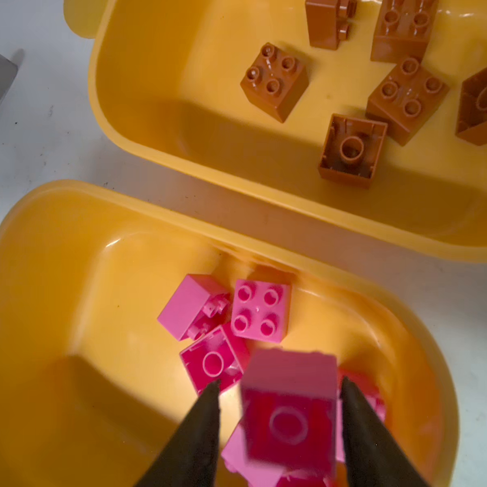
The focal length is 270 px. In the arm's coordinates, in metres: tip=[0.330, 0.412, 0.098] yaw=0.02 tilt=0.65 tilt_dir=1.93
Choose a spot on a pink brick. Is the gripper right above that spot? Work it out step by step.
Pink brick: pixel (289, 413)
Going straight down, the gripper lands at: (281, 396)
Error right in the image ~ 0.005 m
Error up in the image ~ -0.002 m
Image right, in the arm's axes = (cos(yaw), sin(yaw)) = (cos(0.02), sin(0.02)) = (1.000, 0.020)
Image up, in the arm's axes = (-sin(yaw), cos(yaw)) = (-0.020, 1.000)
Move = error right * image right + error up * image up = 0.005 * (1.000, 0.020) + (-0.002) * (-0.020, 1.000) = (0.005, -0.002) m
Target = tip + move = (0.330, 0.412) + (0.005, -0.002) = (0.335, 0.410) m
Length of the move = sqrt(0.005**2 + (-0.002)**2) = 0.005 m
Lined up (within 0.02 m)? 0.005 < 0.02, so yes
